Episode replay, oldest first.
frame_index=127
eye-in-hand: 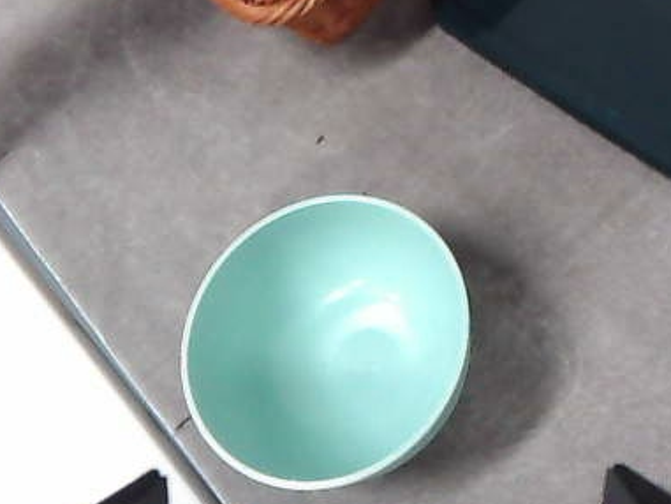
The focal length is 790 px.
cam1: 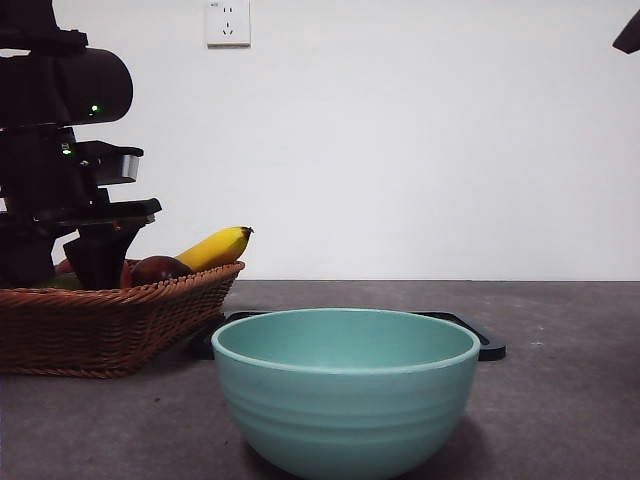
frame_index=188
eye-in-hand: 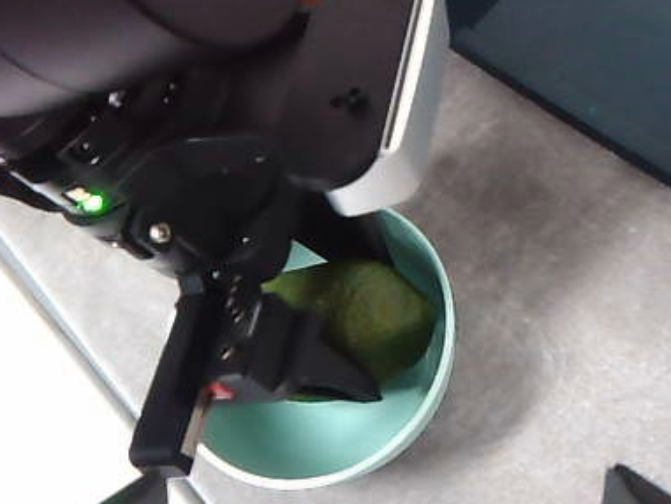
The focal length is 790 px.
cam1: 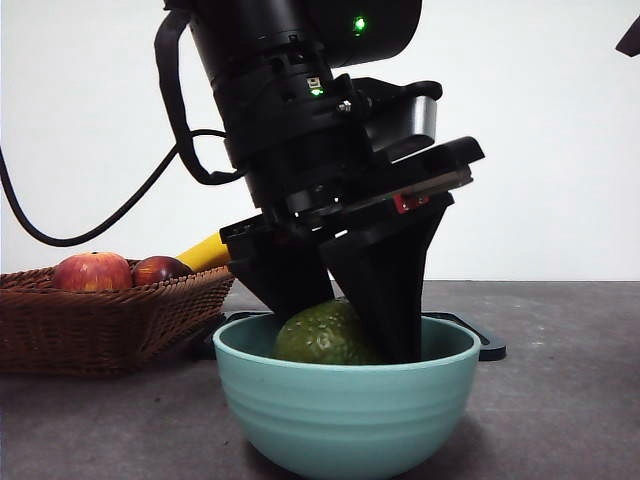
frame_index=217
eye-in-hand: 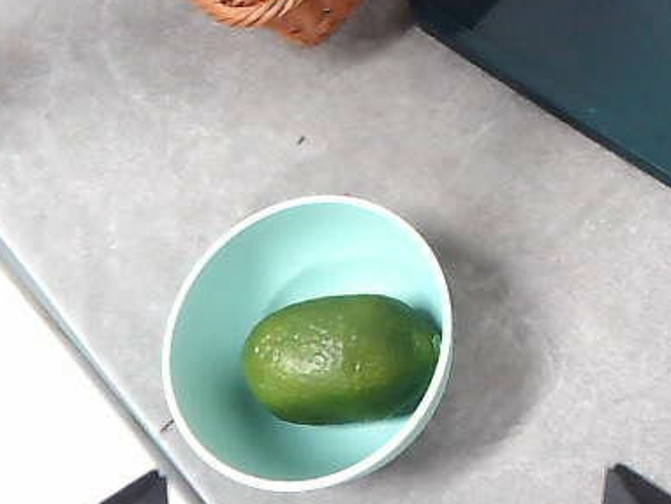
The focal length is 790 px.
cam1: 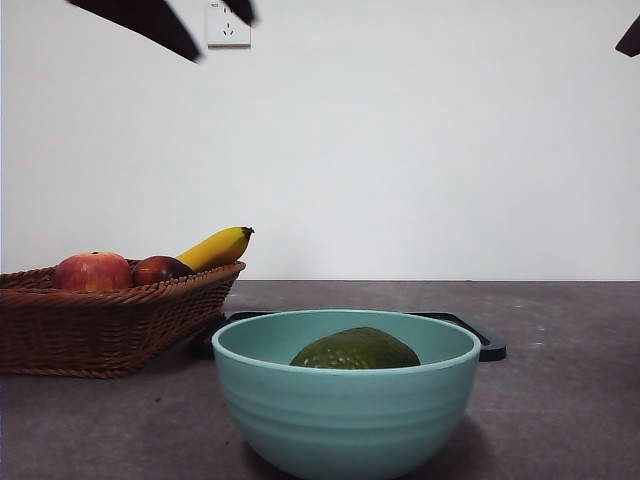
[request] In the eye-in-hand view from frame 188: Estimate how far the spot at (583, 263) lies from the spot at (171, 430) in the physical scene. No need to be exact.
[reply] 19 centimetres.
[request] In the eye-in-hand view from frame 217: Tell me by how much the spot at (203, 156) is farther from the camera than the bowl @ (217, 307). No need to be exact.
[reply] 9 centimetres.
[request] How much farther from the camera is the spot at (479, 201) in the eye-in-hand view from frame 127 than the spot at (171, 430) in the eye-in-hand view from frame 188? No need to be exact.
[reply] 14 centimetres.
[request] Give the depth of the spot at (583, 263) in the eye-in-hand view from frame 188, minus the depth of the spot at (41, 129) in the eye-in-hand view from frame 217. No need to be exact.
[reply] -15 centimetres.
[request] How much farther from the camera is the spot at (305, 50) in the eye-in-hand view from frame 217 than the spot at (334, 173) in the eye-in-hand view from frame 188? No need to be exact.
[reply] 25 centimetres.
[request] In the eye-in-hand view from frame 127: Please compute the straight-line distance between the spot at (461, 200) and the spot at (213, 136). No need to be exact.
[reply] 15 centimetres.
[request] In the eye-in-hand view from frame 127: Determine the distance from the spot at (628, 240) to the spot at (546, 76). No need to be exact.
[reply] 9 centimetres.
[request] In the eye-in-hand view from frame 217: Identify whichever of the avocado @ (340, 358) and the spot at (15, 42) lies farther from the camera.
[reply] The spot at (15, 42).
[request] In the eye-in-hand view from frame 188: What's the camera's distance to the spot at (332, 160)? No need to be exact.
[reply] 19 centimetres.
